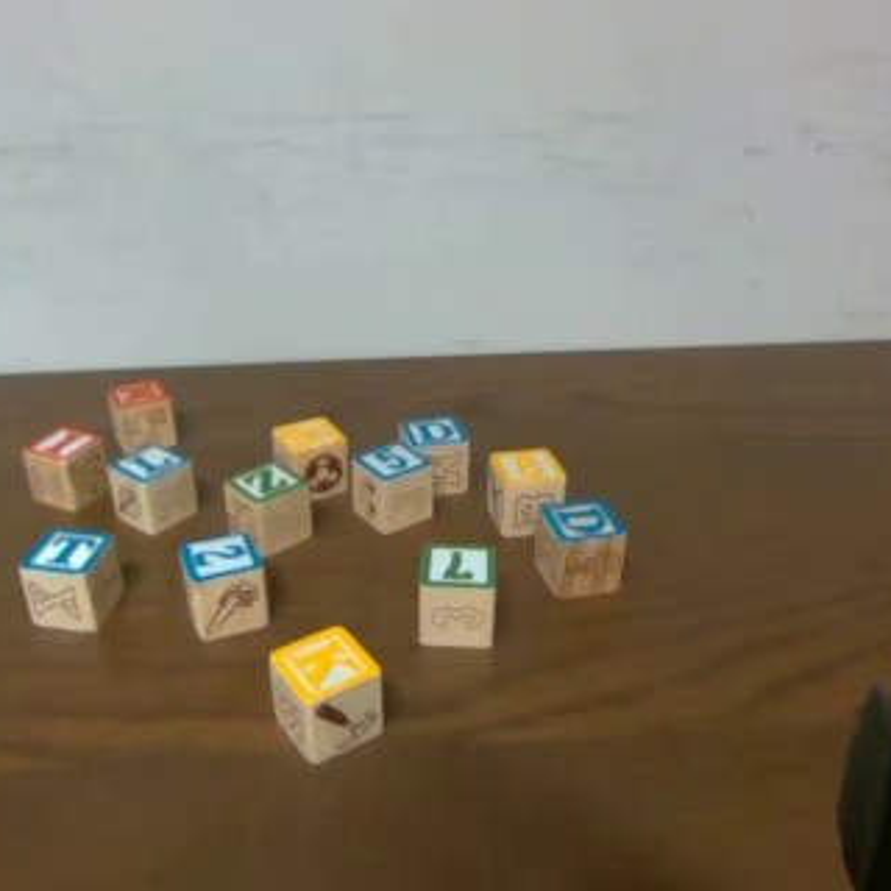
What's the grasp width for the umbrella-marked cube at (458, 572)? 1.2in.
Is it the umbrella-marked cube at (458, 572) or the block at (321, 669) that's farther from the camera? The umbrella-marked cube.
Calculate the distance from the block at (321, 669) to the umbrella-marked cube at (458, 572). 3.0in.
